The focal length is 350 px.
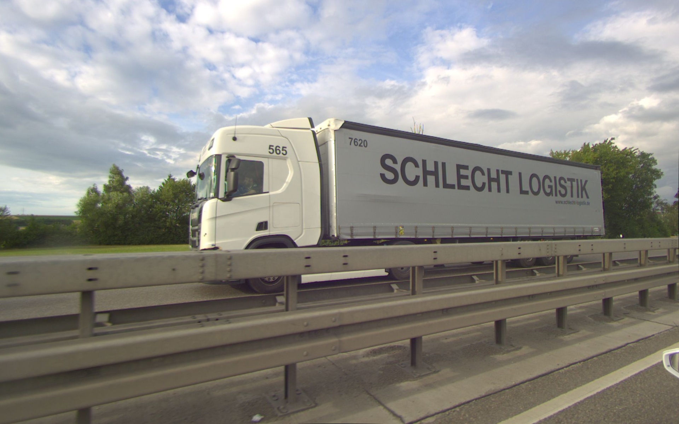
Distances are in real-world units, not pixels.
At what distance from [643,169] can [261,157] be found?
162 feet

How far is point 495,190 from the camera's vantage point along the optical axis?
1167 centimetres

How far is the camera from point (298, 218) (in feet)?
26.1

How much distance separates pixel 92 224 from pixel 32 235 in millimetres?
8447

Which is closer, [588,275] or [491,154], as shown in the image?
[588,275]

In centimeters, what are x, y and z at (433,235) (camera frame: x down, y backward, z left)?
(61, -1042, -273)

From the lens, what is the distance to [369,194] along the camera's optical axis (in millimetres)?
8917

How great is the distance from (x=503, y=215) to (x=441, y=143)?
348cm

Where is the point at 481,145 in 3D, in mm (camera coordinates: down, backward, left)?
(-2189, -11437, -4567)

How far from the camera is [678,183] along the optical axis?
64058 mm

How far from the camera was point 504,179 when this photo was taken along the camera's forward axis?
1195cm

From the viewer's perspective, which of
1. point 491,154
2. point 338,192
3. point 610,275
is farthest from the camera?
point 491,154

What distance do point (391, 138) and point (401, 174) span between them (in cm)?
104

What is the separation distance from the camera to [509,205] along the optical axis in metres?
12.0

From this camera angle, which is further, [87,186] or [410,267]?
[87,186]

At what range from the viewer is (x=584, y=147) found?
3425cm

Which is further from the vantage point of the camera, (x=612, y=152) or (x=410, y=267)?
(x=612, y=152)

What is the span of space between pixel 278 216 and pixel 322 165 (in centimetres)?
165

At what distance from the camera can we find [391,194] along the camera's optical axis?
9264 millimetres

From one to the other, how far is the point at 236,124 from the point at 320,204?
2.51 m

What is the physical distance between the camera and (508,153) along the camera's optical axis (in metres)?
12.2

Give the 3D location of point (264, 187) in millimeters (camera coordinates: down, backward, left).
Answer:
(-580, -7640, 1706)

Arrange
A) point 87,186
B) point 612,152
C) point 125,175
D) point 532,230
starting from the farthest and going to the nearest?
point 125,175
point 87,186
point 612,152
point 532,230
